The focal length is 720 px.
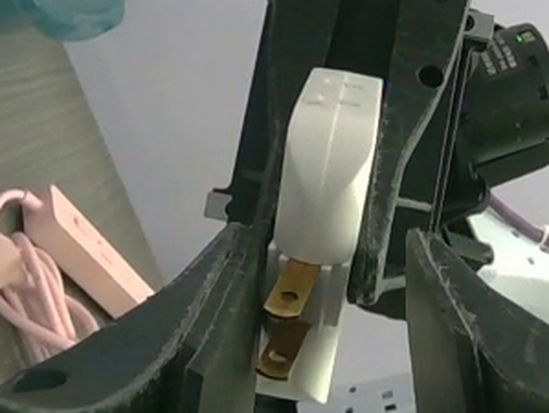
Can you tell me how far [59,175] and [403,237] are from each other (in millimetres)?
486

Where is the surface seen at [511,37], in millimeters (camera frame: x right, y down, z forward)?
(106, -76, 310)

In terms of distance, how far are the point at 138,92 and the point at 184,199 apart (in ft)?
0.42

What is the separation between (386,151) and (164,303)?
9.9cm

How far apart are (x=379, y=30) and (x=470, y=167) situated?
0.12 metres

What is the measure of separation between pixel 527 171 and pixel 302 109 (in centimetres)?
23.9

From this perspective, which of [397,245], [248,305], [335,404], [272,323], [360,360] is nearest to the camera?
[248,305]

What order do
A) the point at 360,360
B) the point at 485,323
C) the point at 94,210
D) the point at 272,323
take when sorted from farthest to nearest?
the point at 360,360 → the point at 94,210 → the point at 272,323 → the point at 485,323

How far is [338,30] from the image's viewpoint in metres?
0.23

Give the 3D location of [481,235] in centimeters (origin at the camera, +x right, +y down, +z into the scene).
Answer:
(11.3, 1.6, 38.7)

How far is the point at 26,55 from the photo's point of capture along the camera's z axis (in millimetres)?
663

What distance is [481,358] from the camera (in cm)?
7.7

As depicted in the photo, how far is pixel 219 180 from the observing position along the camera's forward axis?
810mm

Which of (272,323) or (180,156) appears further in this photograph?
(180,156)

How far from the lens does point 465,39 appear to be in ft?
0.79

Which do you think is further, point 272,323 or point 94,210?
point 94,210

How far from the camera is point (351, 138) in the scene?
13.1 centimetres

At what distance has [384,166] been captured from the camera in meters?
0.18

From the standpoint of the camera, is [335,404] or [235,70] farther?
[235,70]

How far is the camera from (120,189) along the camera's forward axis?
0.77m

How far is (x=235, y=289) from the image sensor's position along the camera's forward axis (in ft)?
0.35

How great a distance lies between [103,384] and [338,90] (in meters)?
0.09

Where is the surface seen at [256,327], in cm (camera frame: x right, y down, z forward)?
(-0.3, 2.1, 13.2)
